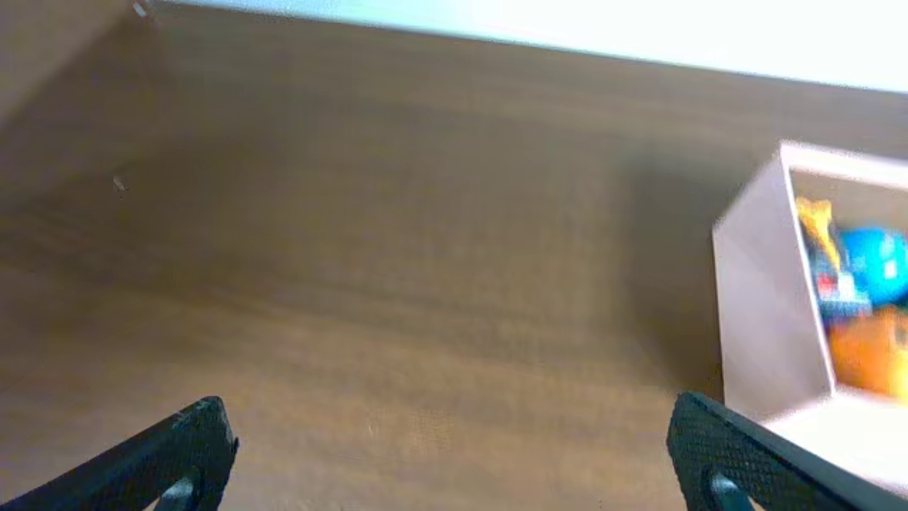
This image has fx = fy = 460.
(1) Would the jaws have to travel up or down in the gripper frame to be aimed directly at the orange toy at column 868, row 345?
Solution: It's down in the gripper's frame.
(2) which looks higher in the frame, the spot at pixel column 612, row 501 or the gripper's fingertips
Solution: In the frame, the gripper's fingertips appear higher than the spot at pixel column 612, row 501.
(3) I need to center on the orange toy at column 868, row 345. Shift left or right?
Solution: Right for the orange toy at column 868, row 345.
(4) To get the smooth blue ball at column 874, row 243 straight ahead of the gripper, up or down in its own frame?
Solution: Shift down.
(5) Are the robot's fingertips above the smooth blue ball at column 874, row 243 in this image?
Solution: No.
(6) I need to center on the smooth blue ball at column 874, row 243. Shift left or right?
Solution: Right for the smooth blue ball at column 874, row 243.
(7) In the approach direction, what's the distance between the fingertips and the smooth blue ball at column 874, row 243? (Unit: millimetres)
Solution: The smooth blue ball at column 874, row 243 is 236mm ahead.
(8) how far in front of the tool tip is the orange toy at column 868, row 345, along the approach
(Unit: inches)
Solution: 5.5in forward.
